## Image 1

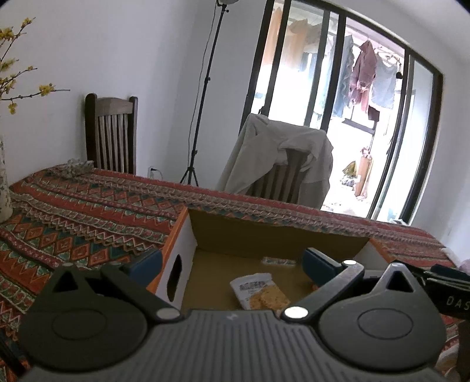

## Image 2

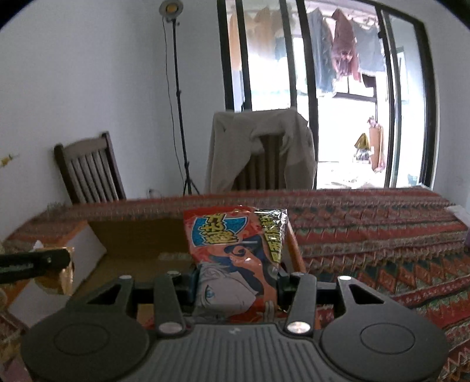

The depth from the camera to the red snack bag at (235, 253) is 0.12 m.
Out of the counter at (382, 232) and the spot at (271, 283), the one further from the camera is the counter at (382, 232).
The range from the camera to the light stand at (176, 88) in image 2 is 1.41 m.
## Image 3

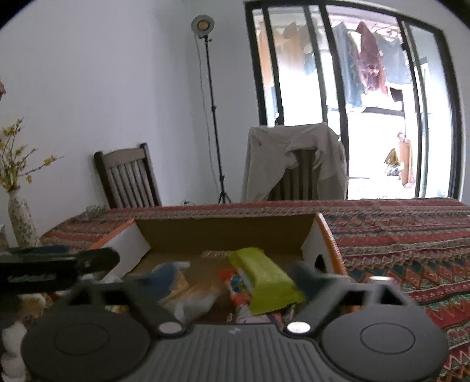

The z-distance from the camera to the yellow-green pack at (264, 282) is 0.20 m.
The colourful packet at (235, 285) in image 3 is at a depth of 0.24 m.
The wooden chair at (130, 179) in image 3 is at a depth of 0.99 m.
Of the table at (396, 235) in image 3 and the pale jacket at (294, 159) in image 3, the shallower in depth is the table.
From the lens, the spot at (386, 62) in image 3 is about 1.80 m away.
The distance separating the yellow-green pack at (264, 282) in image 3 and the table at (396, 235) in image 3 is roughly 0.32 m.
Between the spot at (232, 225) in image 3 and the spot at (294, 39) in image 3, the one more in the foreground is the spot at (232, 225) in image 3.
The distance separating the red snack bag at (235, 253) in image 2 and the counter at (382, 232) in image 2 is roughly 0.35 m.
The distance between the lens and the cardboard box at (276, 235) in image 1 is 0.34 m.
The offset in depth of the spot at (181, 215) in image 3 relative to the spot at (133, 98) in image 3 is -0.44 m.
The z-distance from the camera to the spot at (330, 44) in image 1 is 1.63 m.
